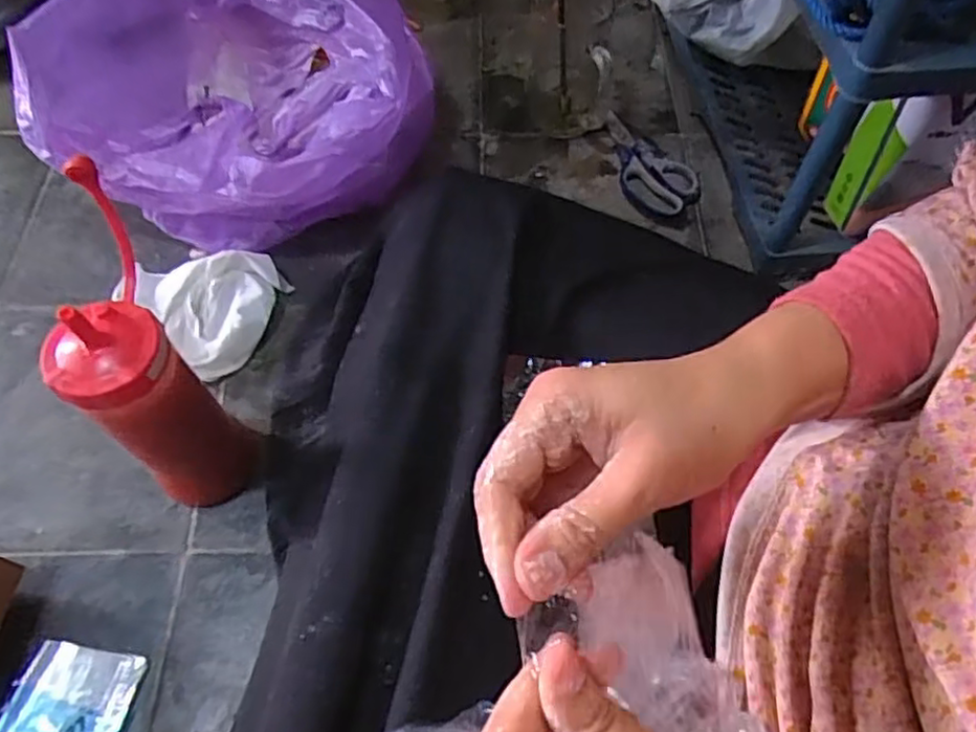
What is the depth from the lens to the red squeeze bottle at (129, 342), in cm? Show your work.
Opposite edges: (63, 166), (252, 481)
Real size across the view: about 22.5 cm
Apparent size = sqrt((252 - 63)^2 + (481 - 166)^2) = 367 px
Focal length: about 700 px
Distance = focal length * real size / apparent size = 700 * 22.5 / 367 = 42.9 cm
